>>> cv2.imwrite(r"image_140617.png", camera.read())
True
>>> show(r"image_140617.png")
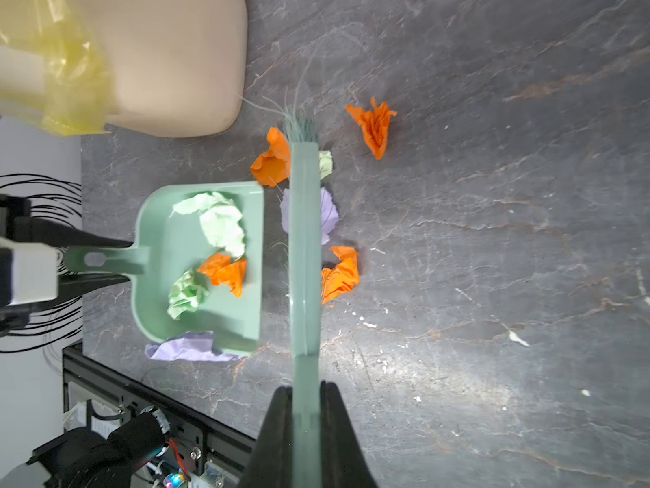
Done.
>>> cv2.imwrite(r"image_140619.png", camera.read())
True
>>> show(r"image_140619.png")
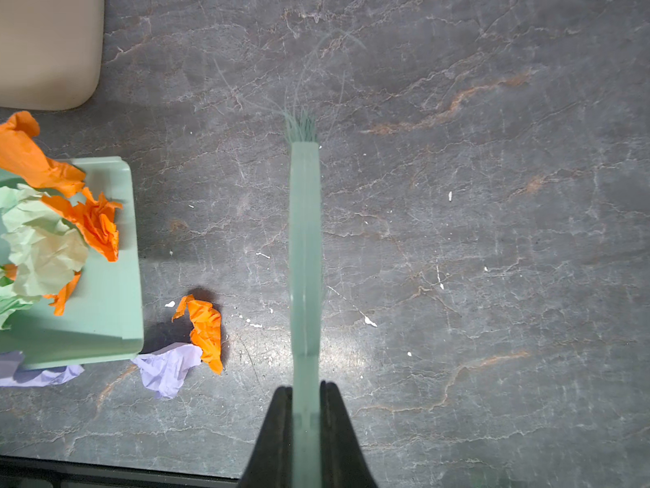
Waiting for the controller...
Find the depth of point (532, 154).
29.6 centimetres
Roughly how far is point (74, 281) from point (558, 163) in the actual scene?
45.7 centimetres
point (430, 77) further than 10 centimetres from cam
Yes
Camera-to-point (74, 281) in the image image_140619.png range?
19.8 centimetres
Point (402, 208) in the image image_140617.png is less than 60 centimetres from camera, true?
Yes
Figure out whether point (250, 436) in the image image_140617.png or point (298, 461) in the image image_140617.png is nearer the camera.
Point (298, 461) in the image image_140617.png
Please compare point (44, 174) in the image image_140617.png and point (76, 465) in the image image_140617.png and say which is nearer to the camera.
Point (76, 465) in the image image_140617.png
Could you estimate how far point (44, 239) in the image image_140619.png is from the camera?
18.3 centimetres
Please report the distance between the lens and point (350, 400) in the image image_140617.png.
30.3 centimetres
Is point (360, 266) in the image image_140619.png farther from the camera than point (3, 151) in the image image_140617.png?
No
